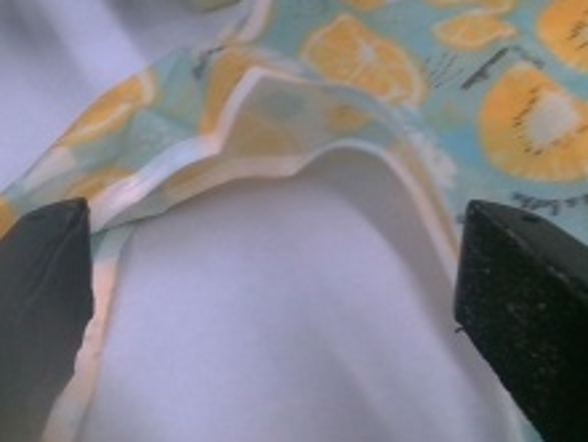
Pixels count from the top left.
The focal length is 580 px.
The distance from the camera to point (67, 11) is 0.263 m.
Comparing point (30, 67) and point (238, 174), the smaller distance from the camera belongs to point (238, 174).
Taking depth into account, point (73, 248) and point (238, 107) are 0.109 m apart.
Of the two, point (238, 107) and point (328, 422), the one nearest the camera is point (328, 422).
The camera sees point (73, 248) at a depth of 0.086 m.
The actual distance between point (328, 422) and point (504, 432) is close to 0.041 m.
